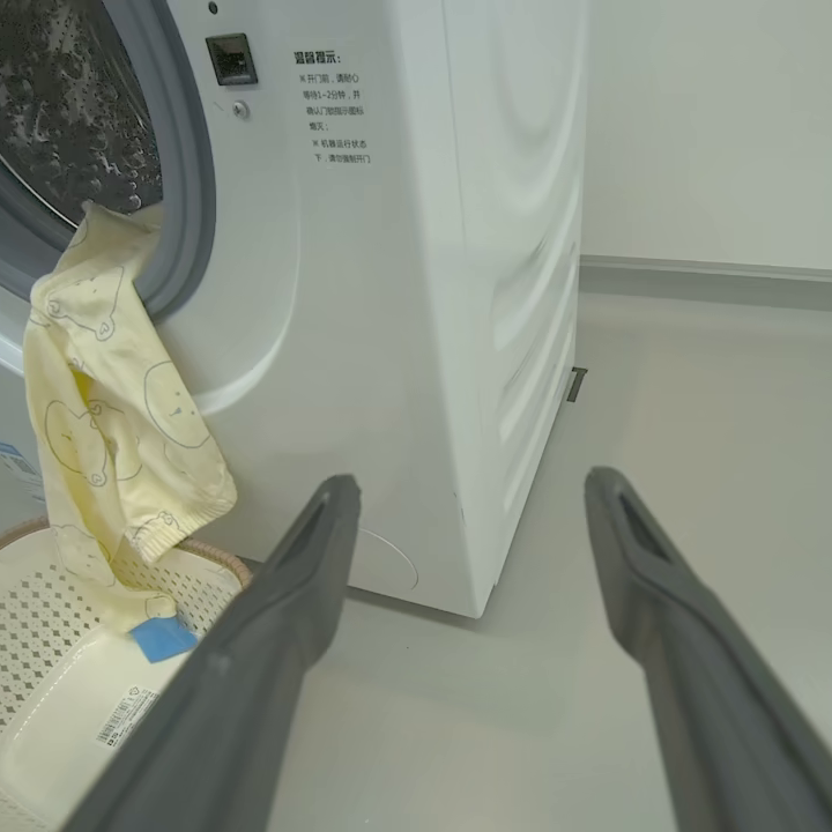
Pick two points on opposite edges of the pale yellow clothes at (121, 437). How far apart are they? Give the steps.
Real span ≈ 25.3 cm
Edges: (64, 252), (160, 560)
Span in pixels = sqrt((160 - 64)^2 + (560 - 252)^2) = 323 px
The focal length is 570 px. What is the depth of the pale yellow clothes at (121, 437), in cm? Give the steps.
Distance from the camera = focal length * real span / span in pixels = 570 * 25.3 / 323 = 44.6 cm
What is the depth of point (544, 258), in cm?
52.2
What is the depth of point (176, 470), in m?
0.442
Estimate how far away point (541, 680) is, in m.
0.507
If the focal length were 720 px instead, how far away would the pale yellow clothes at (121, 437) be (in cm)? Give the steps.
Distance from the camera = focal length * real span / span in pixels = 720 * 25.3 / 323 = 56.4 cm
